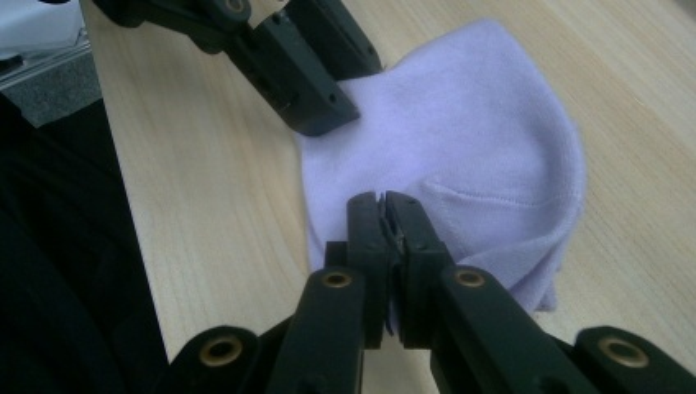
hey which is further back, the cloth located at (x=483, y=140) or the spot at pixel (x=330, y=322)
The cloth located at (x=483, y=140)

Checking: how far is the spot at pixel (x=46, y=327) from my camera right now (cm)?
About 20.5 centimeters

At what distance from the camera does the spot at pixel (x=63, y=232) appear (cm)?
About 24.5 centimeters

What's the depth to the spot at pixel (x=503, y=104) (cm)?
About 10.6 centimeters

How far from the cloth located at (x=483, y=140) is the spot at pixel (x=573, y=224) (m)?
About 0.033 meters

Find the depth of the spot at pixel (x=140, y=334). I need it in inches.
About 8.4 inches

